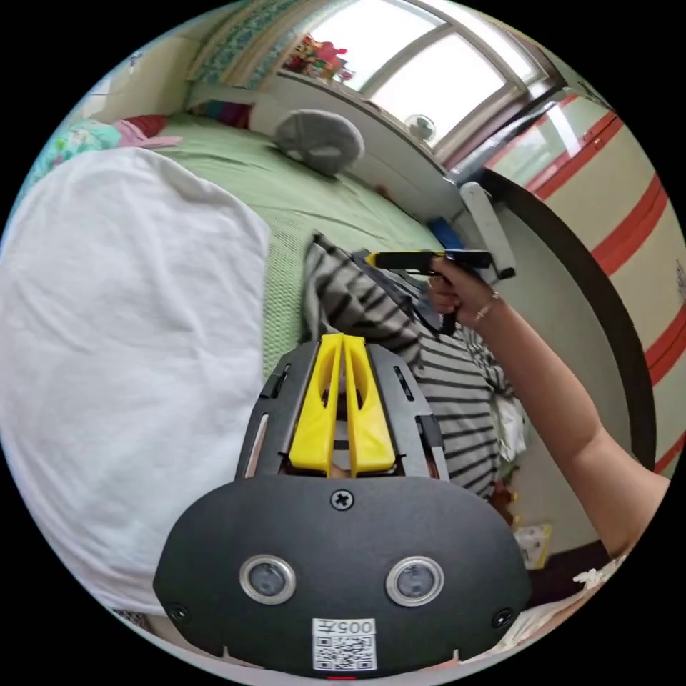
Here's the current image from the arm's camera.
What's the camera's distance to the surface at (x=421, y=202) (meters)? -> 1.266 m
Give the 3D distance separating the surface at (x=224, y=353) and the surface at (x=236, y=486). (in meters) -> 0.133 m
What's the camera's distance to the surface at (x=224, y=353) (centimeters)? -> 15.2 cm
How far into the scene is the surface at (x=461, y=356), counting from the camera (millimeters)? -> 502 mm
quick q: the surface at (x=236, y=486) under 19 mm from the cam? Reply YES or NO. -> NO
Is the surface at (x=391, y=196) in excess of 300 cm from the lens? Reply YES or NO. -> NO
